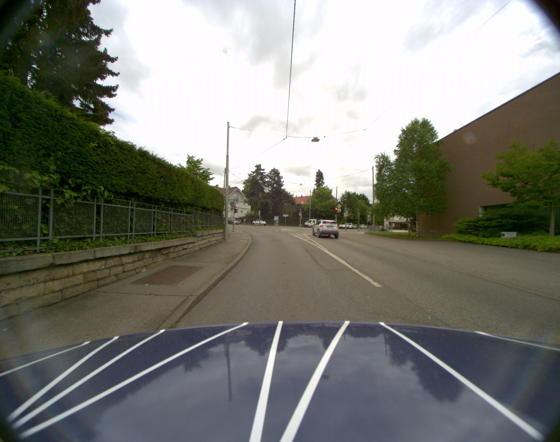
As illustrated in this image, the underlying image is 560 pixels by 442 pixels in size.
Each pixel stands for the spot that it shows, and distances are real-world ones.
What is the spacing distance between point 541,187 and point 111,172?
60.6 feet

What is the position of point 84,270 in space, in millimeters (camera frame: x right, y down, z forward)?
(-3615, 867, 3620)

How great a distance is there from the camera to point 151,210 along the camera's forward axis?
5.82 m

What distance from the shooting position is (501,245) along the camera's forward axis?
37.5 feet

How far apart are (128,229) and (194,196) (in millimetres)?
3490

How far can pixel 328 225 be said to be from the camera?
55.3 feet

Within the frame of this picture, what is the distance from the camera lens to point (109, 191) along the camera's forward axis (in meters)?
4.09

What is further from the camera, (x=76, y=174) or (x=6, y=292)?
(x=76, y=174)

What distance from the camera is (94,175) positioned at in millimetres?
3742

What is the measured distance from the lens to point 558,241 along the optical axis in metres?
9.77

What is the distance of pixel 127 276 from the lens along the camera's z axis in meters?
4.64

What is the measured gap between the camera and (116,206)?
457 cm

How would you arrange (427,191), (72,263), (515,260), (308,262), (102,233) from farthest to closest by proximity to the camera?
(427,191) > (515,260) > (308,262) > (102,233) > (72,263)

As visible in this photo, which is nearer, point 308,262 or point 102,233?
point 102,233

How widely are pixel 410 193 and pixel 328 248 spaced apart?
10.4 m

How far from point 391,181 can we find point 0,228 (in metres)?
20.4

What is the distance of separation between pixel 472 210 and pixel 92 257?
77.2 feet

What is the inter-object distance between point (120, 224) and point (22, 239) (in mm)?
1793

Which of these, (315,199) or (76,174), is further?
(315,199)

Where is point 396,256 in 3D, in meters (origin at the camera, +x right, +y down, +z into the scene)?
(5.77, 1.63, 9.82)

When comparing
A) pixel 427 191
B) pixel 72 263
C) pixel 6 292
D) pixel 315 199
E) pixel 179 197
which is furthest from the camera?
pixel 315 199

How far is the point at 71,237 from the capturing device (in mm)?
3560

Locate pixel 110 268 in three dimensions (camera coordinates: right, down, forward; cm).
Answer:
(-359, 96, 415)
